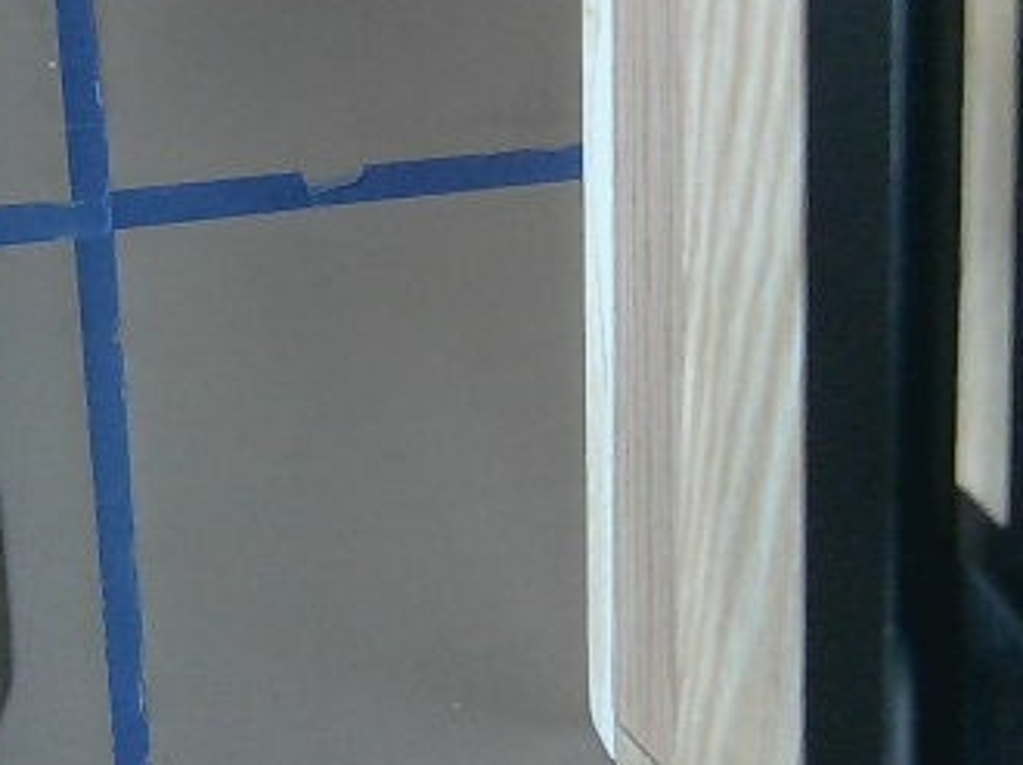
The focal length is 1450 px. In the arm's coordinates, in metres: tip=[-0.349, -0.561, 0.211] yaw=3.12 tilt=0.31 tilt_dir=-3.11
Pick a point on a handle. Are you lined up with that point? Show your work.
Handle: pixel (866, 215)
Where the gripper would land: (136, 188)
Offset right in the picture ≈ 0.026 m
Offset up in the picture ≈ 0.041 m
Picture right, in the arm's axes = (cos(yaw), sin(yaw)) = (cos(3.12), sin(3.12)) = (-1.000, 0.022)
Picture up, in the arm's axes = (-sin(yaw), cos(yaw)) = (-0.022, -1.000)
Move = offset right × picture right + offset up × picture up = 0.026 × (-1.000, 0.022) + 0.041 × (-0.022, -1.000) = (-0.027, -0.040) m
New position = tip + move = (-0.349, -0.561) + (-0.027, -0.040) = (-0.376, -0.601) m
Distance to move = √((-0.027)² + (-0.040)²) = 0.048 m
Lined up (within 0.02 m)? 0.048 ≥ 0.02, so no
